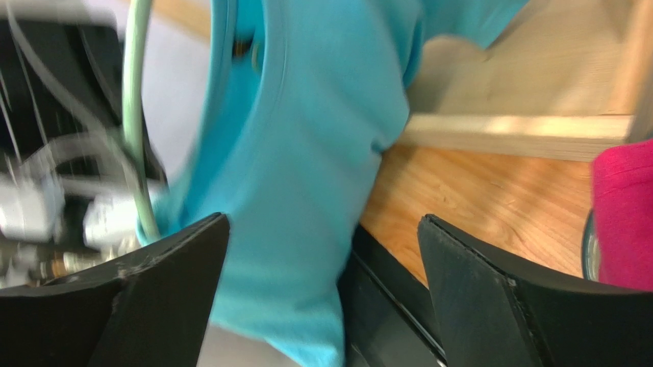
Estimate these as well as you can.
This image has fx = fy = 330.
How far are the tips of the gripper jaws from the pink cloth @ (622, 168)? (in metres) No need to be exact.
approximately 0.14 m
